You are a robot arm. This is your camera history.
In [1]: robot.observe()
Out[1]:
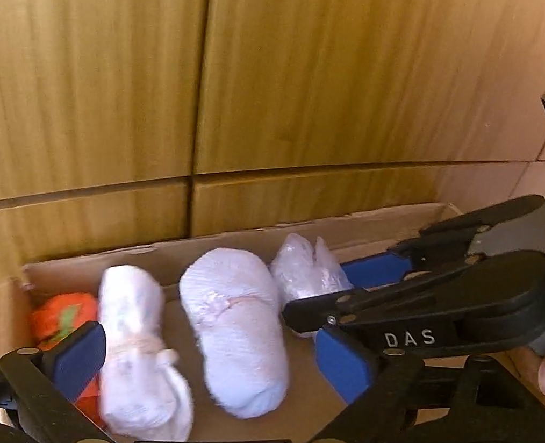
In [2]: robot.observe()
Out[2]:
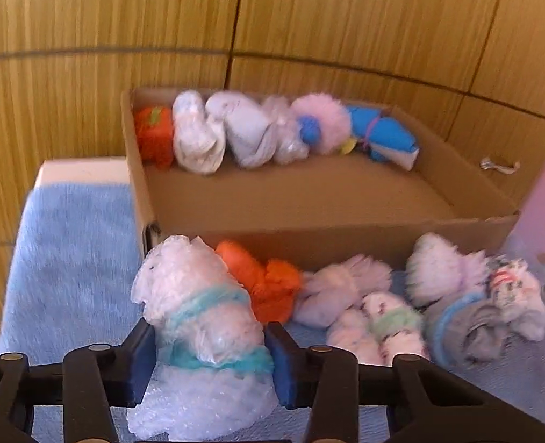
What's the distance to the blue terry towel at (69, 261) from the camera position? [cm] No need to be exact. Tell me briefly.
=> About 23 centimetres from the camera.
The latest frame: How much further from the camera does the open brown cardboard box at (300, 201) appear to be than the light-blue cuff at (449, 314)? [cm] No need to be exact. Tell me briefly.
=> It's 12 centimetres farther away.
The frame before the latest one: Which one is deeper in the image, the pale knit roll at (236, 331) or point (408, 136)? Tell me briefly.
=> Point (408, 136) sits farther back.
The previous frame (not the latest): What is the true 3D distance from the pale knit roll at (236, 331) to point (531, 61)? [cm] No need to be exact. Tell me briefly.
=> About 28 centimetres apart.
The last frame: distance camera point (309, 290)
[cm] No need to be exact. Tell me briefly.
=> I'd estimate 22 centimetres.
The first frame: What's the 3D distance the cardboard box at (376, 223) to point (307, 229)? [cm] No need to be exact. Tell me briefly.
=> I get 6 centimetres.
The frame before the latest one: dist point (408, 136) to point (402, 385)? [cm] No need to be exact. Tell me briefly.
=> About 20 centimetres, straight-line.
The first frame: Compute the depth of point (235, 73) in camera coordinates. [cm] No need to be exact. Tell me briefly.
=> About 17 centimetres.
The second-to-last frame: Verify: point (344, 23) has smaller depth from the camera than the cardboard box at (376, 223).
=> yes
